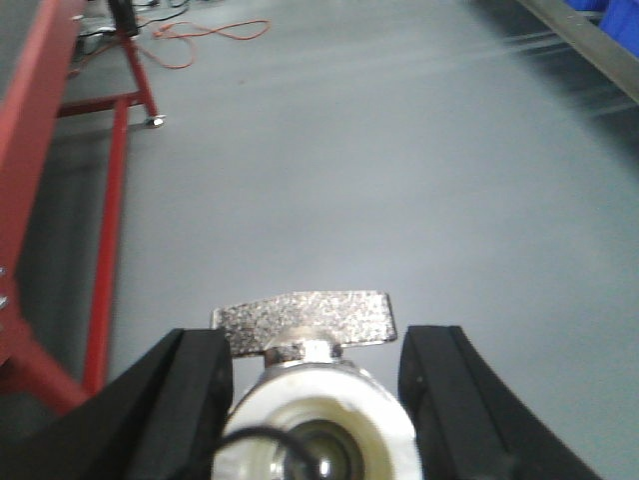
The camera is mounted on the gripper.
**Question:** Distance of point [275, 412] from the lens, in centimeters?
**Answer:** 19.7cm

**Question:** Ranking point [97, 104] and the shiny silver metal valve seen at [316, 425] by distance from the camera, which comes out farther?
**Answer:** Point [97, 104]

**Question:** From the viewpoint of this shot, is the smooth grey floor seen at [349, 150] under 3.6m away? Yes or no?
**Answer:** Yes

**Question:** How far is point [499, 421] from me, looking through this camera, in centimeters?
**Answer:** 10.1cm

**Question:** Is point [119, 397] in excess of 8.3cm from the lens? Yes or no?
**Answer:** Yes

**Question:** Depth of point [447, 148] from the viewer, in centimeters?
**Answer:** 176.3cm

